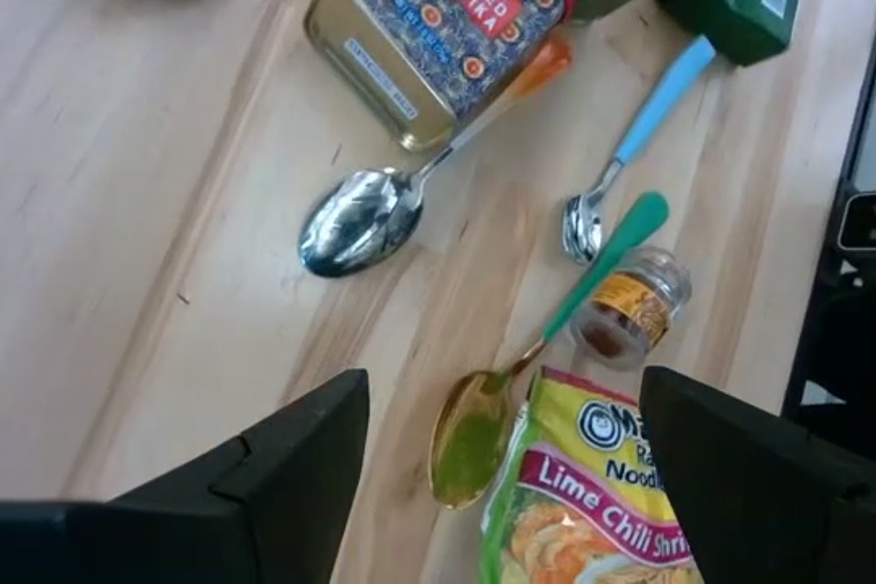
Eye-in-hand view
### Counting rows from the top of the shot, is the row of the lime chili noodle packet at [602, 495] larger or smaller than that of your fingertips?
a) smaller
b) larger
b

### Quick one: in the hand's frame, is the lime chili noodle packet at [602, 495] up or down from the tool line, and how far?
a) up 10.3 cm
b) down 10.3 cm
b

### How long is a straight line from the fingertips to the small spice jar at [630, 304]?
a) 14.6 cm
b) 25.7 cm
a

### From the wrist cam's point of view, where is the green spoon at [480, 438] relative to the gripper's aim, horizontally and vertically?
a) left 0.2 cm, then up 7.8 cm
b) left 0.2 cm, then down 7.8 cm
b

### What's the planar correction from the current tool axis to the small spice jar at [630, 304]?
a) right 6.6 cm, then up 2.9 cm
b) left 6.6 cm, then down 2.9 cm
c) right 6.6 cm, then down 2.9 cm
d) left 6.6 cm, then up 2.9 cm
c

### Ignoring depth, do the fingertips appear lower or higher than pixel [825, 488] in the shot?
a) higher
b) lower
a

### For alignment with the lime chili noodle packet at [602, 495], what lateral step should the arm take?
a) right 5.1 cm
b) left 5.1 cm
a

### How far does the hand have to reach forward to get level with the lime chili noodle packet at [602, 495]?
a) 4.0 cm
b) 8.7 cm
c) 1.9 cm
b

